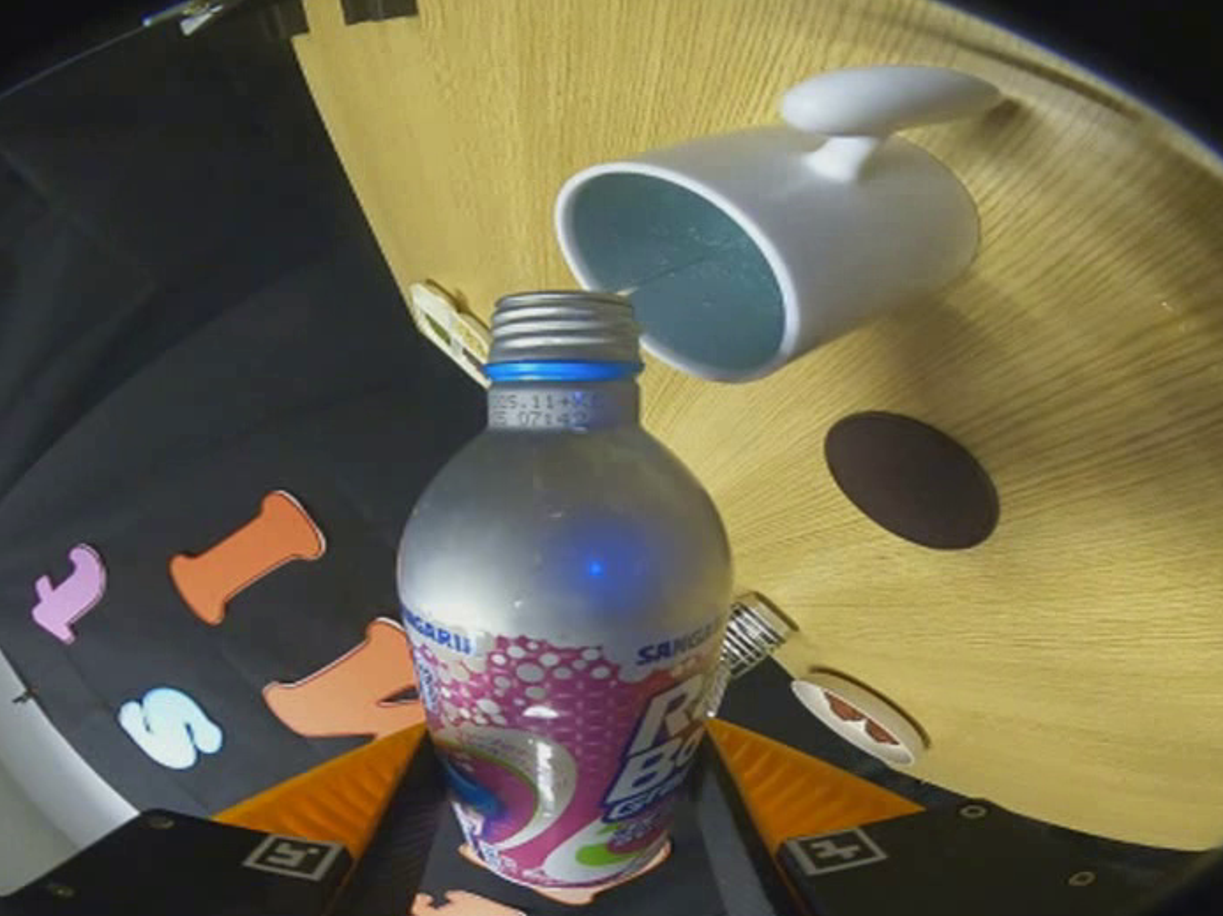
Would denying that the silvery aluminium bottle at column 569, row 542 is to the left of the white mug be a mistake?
yes
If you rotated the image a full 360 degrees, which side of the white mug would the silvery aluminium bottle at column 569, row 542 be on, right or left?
left
